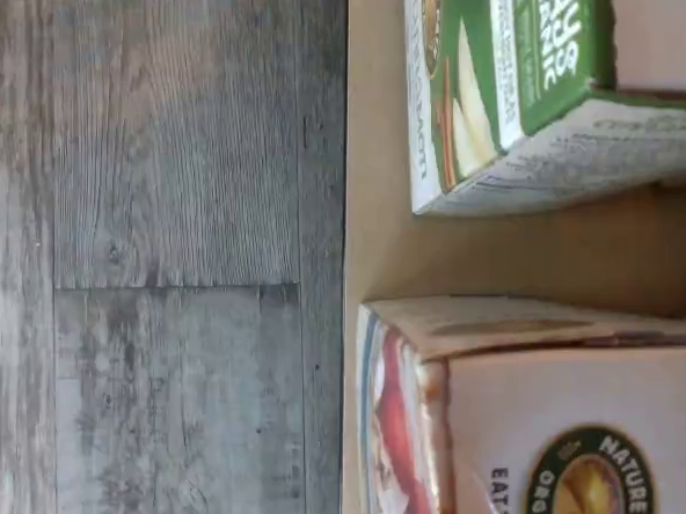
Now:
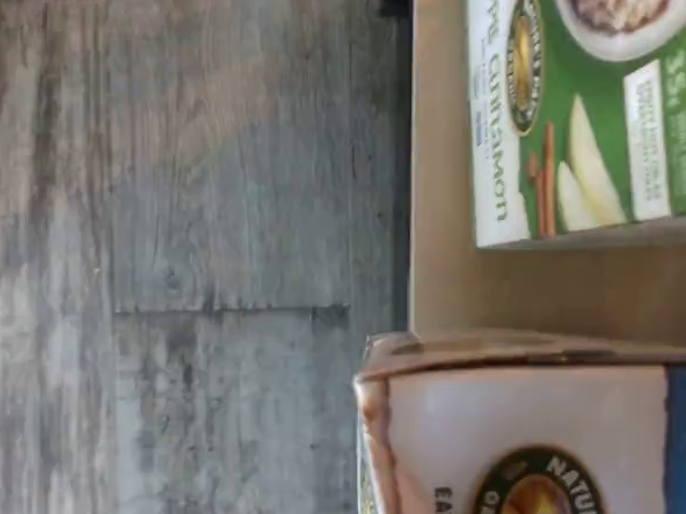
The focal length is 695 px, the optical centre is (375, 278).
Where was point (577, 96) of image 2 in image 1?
[461, 20]
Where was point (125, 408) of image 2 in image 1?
[65, 388]
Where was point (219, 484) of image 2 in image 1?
[161, 468]
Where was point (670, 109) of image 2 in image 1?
[518, 8]
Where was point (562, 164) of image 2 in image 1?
[455, 102]
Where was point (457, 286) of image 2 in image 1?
[393, 256]
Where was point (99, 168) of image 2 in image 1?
[40, 139]
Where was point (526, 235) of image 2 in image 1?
[439, 190]
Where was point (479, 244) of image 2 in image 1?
[413, 210]
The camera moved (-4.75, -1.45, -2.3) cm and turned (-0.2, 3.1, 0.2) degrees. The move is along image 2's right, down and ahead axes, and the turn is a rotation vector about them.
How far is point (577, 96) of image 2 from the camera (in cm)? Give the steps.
Match in image 1: (461, 20)
Lens distortion: small
Without the rotation = (461, 20) rotated by (0.2, -3.1, -0.2) degrees = (422, 18)
Disparity in x = 422 - 577 = -155 px
Pixels from centre = 422 - 375 = 47 px
Depth = (focal length · move right - pixels from centre · move ahead) / disparity = (695 · (-4.75) - 47 · (-2.3)) / (-155) = (-3301.25 - (-108.1)) / (-155) = -3193.15 / (-155) = 20.6 cm
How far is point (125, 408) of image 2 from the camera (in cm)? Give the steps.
Match in image 1: (65, 388)
Lens distortion: small
Without the rotation = (65, 388) rotated by (0.2, -3.1, -0.2) degrees = (19, 390)
Disparity in x = 19 - 125 = -106 px
Pixels from centre = 19 - 375 = -356 px
Depth = (focal length · move right - pixels from centre · move ahead) / disparity = (695 · (-4.75) - (-356) · (-2.3)) / (-106) = (-3301.25 - 818.8) / (-106) = -4120.05 / (-106) = 38.9 cm
